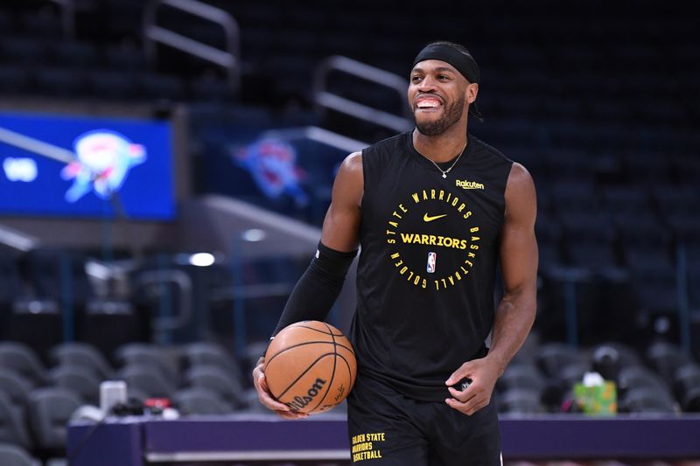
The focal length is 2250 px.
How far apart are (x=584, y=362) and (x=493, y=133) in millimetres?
8438

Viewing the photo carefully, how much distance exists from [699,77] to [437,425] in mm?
25922

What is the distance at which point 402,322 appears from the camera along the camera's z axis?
6.28 m

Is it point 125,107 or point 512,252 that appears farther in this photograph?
point 125,107

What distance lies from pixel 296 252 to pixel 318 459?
9814 millimetres

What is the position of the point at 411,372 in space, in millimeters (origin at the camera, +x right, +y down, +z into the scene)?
(170, 384, 6223)

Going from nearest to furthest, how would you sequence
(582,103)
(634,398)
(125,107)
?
(634,398), (125,107), (582,103)

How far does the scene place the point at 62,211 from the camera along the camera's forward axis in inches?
798

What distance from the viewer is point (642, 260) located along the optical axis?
840 inches

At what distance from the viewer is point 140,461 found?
8.25 m

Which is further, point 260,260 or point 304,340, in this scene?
point 260,260

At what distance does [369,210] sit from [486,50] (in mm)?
24297

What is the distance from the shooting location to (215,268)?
57.2ft

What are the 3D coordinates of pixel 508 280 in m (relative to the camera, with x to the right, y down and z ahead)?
(0.45, 0.14, 6.45)

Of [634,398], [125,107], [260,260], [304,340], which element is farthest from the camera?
[125,107]

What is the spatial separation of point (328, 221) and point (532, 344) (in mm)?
12472

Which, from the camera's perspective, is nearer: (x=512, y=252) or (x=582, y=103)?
(x=512, y=252)

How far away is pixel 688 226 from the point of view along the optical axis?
23.0 metres

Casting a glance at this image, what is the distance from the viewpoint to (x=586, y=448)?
8849mm

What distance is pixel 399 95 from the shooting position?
2644 cm

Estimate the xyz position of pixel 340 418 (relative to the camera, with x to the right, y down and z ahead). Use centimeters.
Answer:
(-4, 75, 906)

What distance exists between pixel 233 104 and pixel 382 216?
60.1 ft

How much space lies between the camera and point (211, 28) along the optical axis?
27.2 metres
